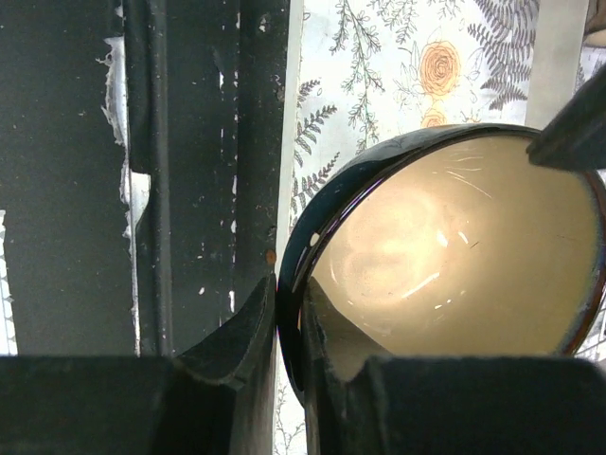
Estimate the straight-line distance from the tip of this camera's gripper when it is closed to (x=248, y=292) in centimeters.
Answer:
12.1

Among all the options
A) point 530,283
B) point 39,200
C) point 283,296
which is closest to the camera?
point 283,296

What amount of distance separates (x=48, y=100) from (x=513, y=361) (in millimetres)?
215

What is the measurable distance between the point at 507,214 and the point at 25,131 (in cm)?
21.4

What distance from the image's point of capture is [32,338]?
0.673ft

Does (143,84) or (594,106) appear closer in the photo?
(594,106)

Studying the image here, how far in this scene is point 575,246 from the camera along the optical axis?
0.506 feet

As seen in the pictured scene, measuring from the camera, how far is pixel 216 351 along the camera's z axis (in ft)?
0.259

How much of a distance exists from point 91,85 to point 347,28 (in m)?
0.153

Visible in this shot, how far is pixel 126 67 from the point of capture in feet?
0.657

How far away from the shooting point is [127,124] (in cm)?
20.4

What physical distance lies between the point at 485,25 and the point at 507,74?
46 mm

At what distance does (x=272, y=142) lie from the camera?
249 mm

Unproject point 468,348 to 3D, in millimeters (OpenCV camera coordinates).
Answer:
(71, 52, 178)

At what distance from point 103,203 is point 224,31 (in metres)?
0.111

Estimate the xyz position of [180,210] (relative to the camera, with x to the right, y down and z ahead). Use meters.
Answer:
(-0.069, -0.009, 0.229)

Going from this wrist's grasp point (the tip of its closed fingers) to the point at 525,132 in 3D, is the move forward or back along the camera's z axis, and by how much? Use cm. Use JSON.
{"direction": "back", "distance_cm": 2.7}

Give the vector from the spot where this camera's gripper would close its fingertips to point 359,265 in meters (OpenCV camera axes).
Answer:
(0.029, -0.004, 0.027)

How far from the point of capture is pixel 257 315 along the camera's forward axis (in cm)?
10.1

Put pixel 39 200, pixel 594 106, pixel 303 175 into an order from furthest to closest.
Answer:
pixel 303 175 → pixel 39 200 → pixel 594 106

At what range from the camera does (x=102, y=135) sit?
19.9 centimetres

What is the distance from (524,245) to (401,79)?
15.9 cm

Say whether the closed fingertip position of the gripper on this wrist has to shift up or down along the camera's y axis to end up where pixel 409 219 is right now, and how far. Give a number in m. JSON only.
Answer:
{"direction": "up", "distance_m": 0.023}

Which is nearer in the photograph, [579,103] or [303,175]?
[579,103]

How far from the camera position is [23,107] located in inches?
7.16

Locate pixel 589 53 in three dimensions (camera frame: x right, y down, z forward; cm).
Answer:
(19.5, -11.9, 28.3)

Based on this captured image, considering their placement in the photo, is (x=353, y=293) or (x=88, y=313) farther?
(x=88, y=313)
